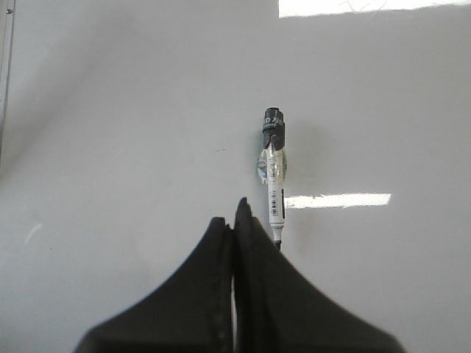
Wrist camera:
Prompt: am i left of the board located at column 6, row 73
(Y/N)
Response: N

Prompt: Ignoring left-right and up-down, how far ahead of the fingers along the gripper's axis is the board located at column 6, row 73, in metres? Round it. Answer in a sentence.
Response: The remaining forward travel before the fingers are even with the board located at column 6, row 73 is 0.30 metres.

